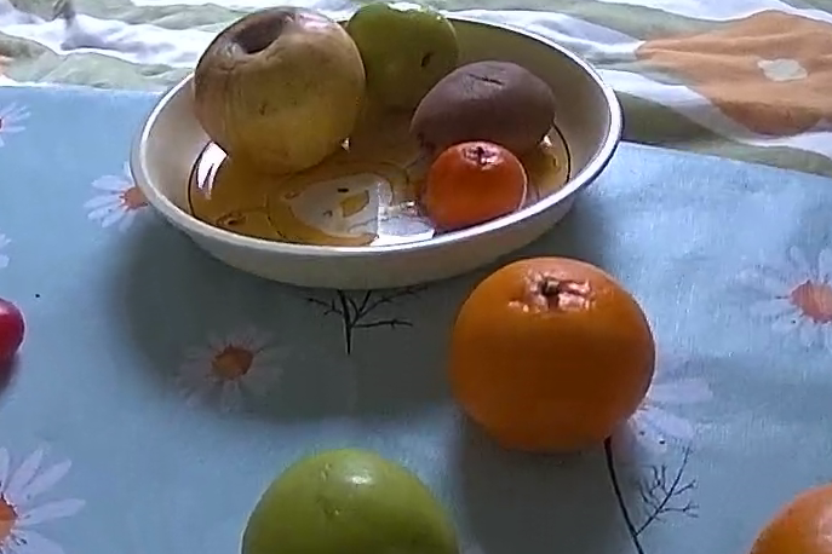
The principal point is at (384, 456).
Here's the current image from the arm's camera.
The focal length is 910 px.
Query: What translation vector, in millimetres, points from the camera to the yellow apple? Axes: x forward, y left, z up.
Result: (337, 50, 109)
Query: Give three numbers, x, y, z, in millimetres: the position of the kiwi relative to the camera, with axes x forward, y left, z up.
Result: (351, -30, 105)
